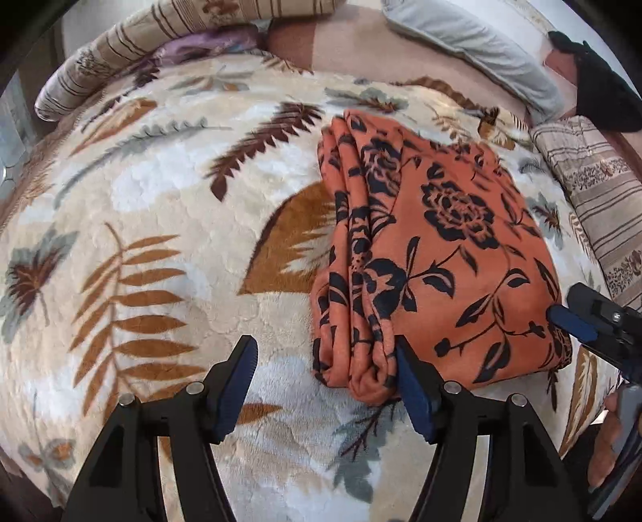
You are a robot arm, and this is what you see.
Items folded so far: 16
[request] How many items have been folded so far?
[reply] 16 items
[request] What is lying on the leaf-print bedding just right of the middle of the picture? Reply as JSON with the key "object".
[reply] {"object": "folded orange cloth with a black floral print"}
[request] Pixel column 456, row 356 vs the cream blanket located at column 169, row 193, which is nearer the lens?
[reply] pixel column 456, row 356
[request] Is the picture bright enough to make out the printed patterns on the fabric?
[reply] Yes, the lighting is bright enough for the leaf and flower prints to show clearly.
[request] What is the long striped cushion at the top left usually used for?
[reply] It is normally used to rest or support the head or body on a bed.
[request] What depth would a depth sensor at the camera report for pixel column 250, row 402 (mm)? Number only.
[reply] 119
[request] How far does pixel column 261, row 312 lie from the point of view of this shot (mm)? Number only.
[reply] 146
